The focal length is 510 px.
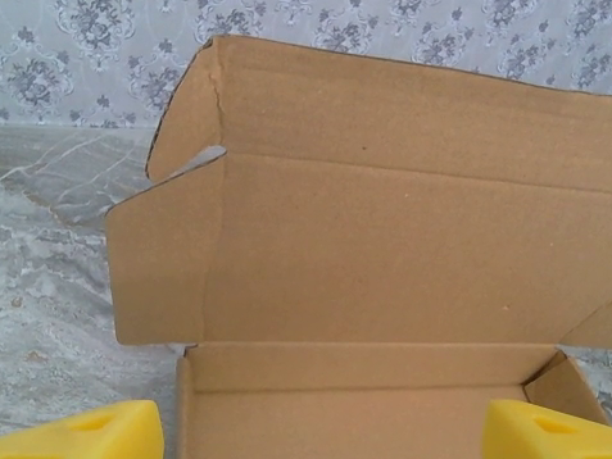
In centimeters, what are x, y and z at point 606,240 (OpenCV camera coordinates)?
(16.3, 0.6, 26.8)

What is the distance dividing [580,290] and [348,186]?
0.611ft

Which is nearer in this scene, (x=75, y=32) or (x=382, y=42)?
(x=75, y=32)

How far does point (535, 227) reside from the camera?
0.837ft

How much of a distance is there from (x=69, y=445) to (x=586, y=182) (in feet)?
0.775

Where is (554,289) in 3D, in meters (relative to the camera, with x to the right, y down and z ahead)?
(0.153, 0.037, 0.306)

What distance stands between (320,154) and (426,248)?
9.0 cm

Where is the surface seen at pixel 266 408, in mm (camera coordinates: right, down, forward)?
(-27, 124, 346)

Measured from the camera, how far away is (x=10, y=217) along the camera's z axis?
0.404 metres

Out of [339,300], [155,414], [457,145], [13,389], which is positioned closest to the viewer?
[155,414]

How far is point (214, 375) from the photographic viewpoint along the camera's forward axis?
332 millimetres

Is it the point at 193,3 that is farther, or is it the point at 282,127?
the point at 193,3

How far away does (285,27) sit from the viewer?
0.488 meters

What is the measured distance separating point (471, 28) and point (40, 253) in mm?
475

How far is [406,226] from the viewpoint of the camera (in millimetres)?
245

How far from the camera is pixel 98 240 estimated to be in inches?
16.11

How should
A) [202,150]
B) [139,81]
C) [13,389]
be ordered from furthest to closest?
1. [139,81]
2. [13,389]
3. [202,150]

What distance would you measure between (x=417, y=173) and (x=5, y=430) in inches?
11.20

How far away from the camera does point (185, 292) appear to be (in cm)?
26.1

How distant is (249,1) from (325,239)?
30.9 cm

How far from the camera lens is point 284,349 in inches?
12.86

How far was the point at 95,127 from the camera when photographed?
1.639 ft

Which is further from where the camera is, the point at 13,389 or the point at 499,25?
the point at 499,25
